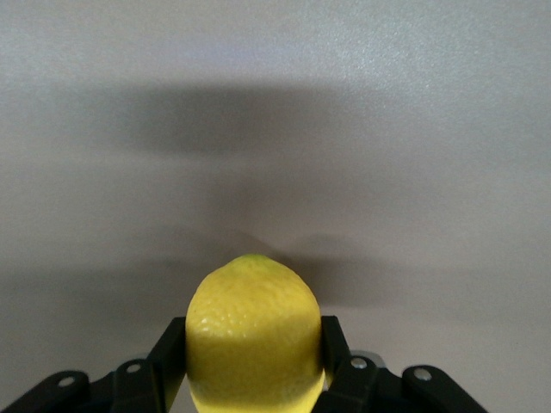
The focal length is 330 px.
### Could you check which is nearer to the camera, the spot at pixel column 349, row 196 or the lemon near column 252, row 331?
1) the spot at pixel column 349, row 196
2) the lemon near column 252, row 331
2

### Checking: how far is the spot at pixel column 98, row 131 from my camera right now?
1) 6.7 in
2) 13.3 in
3) 3.4 in
4) 1.7 in
1

### Can you tell if the spot at pixel column 353, row 213 is more than 10 in away from the camera?
1) No
2) Yes
1

### Looking at this photo, what's the depth of the spot at pixel column 268, row 120?
1) 6.4 in
2) 3.5 in
1

### Pick the nearer of the spot at pixel column 445, row 320 and the spot at pixel column 343, row 44.
1) the spot at pixel column 343, row 44
2) the spot at pixel column 445, row 320
1

### Has the spot at pixel column 465, row 154 got more than 3.5 in of space between it and the camera?
1) No
2) Yes
2

